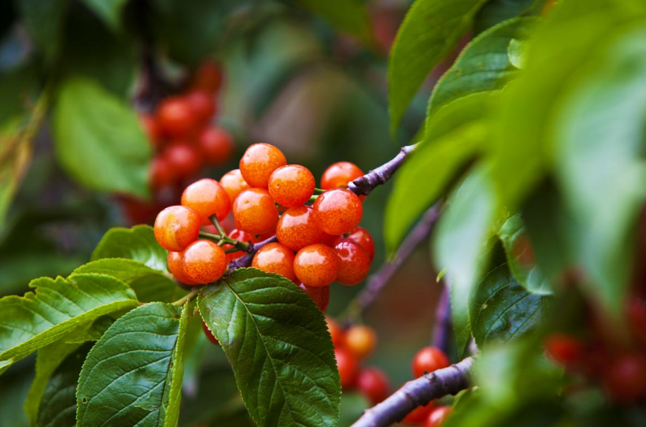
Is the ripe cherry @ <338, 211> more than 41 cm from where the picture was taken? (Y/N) N.
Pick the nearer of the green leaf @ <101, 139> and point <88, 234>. The green leaf @ <101, 139>.
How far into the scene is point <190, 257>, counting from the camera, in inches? 11.0 in.
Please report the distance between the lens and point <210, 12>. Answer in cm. 50.0 cm.
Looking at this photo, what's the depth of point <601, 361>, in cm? 22.8 cm.
